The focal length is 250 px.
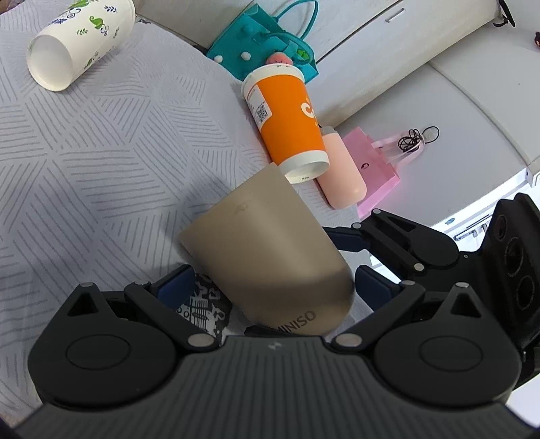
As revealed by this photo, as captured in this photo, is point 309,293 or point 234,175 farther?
point 234,175

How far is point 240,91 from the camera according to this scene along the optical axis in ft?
1.071

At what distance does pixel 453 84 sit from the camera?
2.523 feet

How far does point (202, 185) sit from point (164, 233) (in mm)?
59

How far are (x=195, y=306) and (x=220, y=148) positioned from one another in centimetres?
15.0

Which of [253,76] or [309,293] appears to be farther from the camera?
[253,76]

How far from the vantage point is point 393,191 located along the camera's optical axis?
0.860 metres

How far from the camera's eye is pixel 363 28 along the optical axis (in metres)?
0.721

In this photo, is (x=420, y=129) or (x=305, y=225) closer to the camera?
(x=305, y=225)

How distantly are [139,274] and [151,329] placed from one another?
0.077 m

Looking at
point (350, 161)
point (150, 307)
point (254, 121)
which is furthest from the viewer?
point (350, 161)

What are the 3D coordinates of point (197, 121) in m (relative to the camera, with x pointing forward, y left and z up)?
(0.228, 0.073, 0.084)

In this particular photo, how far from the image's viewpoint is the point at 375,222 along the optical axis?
0.196 m

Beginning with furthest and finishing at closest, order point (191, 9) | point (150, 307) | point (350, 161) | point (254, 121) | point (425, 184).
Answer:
point (425, 184), point (191, 9), point (350, 161), point (254, 121), point (150, 307)

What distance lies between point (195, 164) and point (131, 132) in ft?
0.199

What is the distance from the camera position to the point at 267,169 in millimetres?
128

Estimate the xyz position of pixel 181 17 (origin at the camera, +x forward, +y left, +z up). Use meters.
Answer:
(0.601, 0.296, 0.616)

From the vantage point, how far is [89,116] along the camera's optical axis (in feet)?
0.457

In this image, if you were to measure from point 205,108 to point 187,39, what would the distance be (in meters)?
0.667

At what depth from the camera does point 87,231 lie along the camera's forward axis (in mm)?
113

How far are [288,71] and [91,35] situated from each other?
0.230 metres

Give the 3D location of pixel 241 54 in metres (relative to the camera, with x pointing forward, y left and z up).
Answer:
(0.609, 0.088, 0.430)

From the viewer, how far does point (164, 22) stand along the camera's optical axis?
23.63 inches
